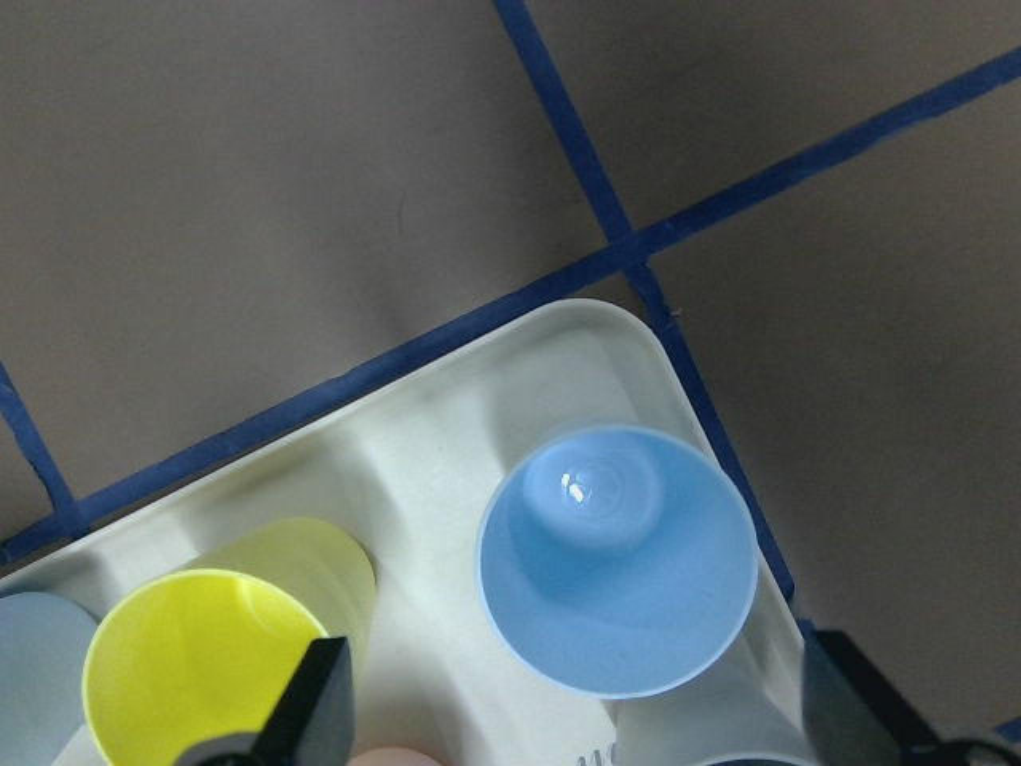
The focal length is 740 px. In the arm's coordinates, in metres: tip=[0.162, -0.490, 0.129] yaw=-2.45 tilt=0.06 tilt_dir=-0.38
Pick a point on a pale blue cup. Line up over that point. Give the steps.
Pale blue cup: at (618, 562)
Spot straight below the gripper: (559, 518)
Offset right in the image ≈ 0.021 m
Offset up in the image ≈ -0.016 m
Image right, in the arm's axes = (cos(yaw), sin(yaw)) = (cos(-2.45), sin(-2.45)) = (-0.770, -0.638)
Image up, in the arm's axes = (-sin(yaw), cos(yaw)) = (0.638, -0.770)
Move = offset right * image right + offset up * image up = 0.021 * (-0.770, -0.638) + (-0.016) * (0.638, -0.770) = (-0.026, -0.001) m
Target = tip + move = (0.162, -0.490) + (-0.026, -0.001) = (0.136, -0.491) m
Distance to move = sqrt((-0.026)^2 + (-0.001)^2) = 0.026 m
Lined up before the move (within 0.02 m)? 0.026 >= 0.02, so no
